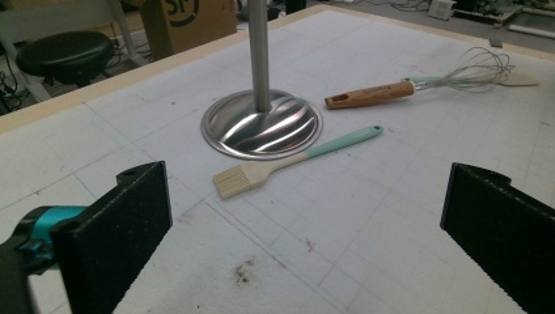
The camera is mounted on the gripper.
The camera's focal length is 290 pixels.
Which is farther from the spot the photo was taken from, the surface at 462,202 or the surface at 39,89?
That would be the surface at 39,89.
Which is farther from the spot the photo was taken from, the surface at 271,97 or the surface at 54,284?
That would be the surface at 271,97.
Which is farther from the spot the photo was taken from, the surface at 326,186 or the surface at 162,96?
That would be the surface at 162,96.
Distance of the surface at 162,96 relative to the surface at 279,144?
Best guess: 19.7 centimeters.
The surface at 279,144 is how far from the camera?
Around 31.1 centimeters.
In three-dimensional space, how far apart are the surface at 39,89 and the surface at 326,186?
~171.8 centimeters
What is the Euclidean distance between the surface at 271,97 and the surface at 54,284?
About 29.0 centimeters, straight-line.
